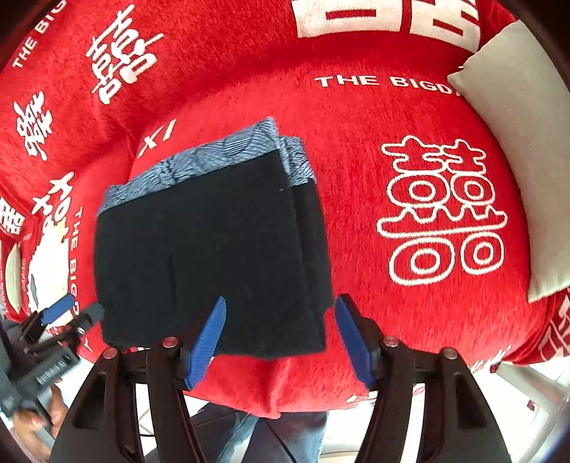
> How far away does the folded pants near (214, 249) sit from the point where this was shot, in inches?
The image puts the folded pants near (214, 249) at a depth of 7.4 inches.
> The spot at pixel (277, 247) — depth, in inches?
From where the picture was taken, the spot at pixel (277, 247) is about 6.8 inches away.
> Find which of the spot at pixel (265, 405) and the spot at pixel (298, 175) lies farther from the camera.
Looking at the spot at pixel (265, 405) and the spot at pixel (298, 175), the one further back is the spot at pixel (265, 405).
